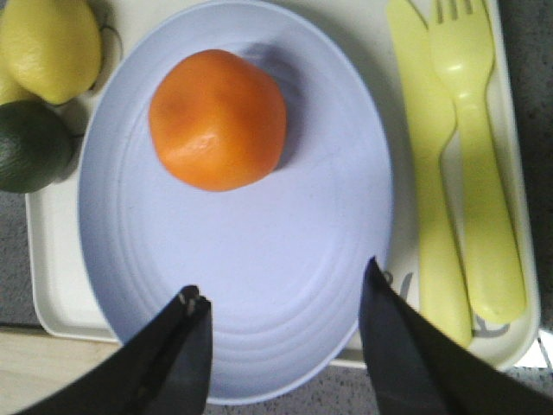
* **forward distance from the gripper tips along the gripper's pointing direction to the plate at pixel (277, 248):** 0.123 meters
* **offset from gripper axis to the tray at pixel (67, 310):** left by 0.175 meters, down by 0.142 meters
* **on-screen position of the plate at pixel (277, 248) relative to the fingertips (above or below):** above
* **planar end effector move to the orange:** left by 0.028 meters, up by 0.040 meters
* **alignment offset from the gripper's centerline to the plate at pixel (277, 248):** left by 0.002 meters, down by 0.044 meters
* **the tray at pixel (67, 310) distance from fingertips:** 0.302 meters
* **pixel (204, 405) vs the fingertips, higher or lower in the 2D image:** lower
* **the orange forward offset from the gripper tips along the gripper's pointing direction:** 0.092 meters
